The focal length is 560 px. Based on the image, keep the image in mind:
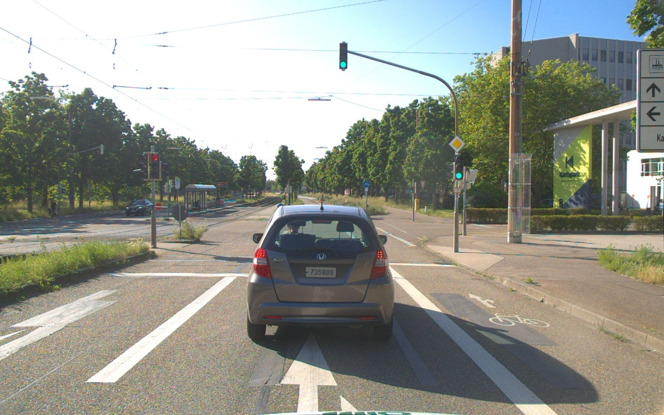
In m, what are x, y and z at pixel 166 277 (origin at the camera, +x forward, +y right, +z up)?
(11.69, -3.58, -1.45)

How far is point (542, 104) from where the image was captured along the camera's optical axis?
53254 millimetres

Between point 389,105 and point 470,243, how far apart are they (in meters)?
58.9

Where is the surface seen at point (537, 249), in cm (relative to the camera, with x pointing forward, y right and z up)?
(1880, 673, -146)

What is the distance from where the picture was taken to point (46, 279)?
32.4 feet

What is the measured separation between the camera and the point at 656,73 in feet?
33.4

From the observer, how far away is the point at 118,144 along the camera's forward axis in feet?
251

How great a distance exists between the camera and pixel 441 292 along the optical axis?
402 inches

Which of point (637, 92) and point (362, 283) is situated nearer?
point (362, 283)

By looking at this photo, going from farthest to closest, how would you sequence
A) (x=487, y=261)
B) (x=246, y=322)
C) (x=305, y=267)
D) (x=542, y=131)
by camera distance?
(x=542, y=131)
(x=487, y=261)
(x=246, y=322)
(x=305, y=267)

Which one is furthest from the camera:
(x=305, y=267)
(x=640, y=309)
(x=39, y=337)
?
(x=640, y=309)

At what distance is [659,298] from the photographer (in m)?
9.09

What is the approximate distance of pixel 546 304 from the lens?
359 inches

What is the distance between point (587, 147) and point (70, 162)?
48710 millimetres

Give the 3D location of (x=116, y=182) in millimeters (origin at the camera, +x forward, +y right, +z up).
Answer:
(79223, -31306, 2995)

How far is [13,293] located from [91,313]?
6.11 feet

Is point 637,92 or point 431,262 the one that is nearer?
point 637,92

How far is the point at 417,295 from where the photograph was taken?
9.74 meters

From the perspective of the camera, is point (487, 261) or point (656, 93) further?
point (487, 261)

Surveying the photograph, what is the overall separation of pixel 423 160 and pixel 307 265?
48.6 meters

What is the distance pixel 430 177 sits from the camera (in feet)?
181

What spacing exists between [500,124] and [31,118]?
152ft

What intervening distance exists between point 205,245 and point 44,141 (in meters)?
40.6
